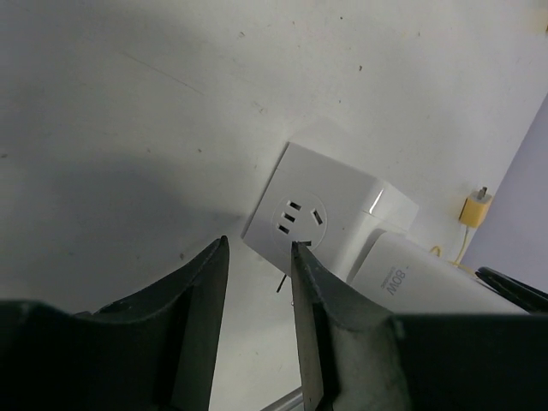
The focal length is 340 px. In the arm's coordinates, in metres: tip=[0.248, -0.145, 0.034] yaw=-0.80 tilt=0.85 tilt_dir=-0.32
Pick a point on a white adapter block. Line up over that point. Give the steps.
White adapter block: at (322, 201)
Spot straight below the gripper: (223, 223)
Offset right in the image ≈ 0.032 m
Offset up in the image ≈ 0.015 m
Image right, in the arm's axes = (cos(yaw), sin(yaw)) = (cos(-0.80), sin(-0.80)) = (0.697, -0.717)
Image up, in the arm's axes = (-sin(yaw), cos(yaw)) = (0.717, 0.697)
Move = offset right × image right + offset up × image up = 0.032 × (0.697, -0.717) + 0.015 × (0.717, 0.697) = (0.033, -0.012) m
Goal = tip + move = (0.248, -0.145) + (0.033, -0.012) = (0.281, -0.157) m
Length of the move = √(0.033² + (-0.012)²) = 0.035 m
Lined up to begin with (within 0.02 m)? 0.035 ≥ 0.02, so no
